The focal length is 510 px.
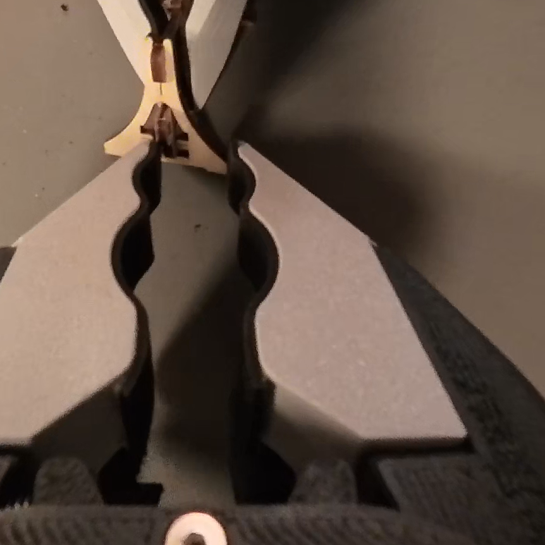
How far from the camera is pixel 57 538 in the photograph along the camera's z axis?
52 millimetres

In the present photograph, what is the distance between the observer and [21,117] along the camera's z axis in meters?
0.153

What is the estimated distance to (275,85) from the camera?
0.156m

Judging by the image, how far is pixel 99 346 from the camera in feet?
0.246

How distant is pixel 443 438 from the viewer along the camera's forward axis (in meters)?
0.072

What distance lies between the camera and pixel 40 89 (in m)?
0.155

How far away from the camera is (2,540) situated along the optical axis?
51mm

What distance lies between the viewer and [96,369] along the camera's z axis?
7.2 centimetres

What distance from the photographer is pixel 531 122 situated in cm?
15.4
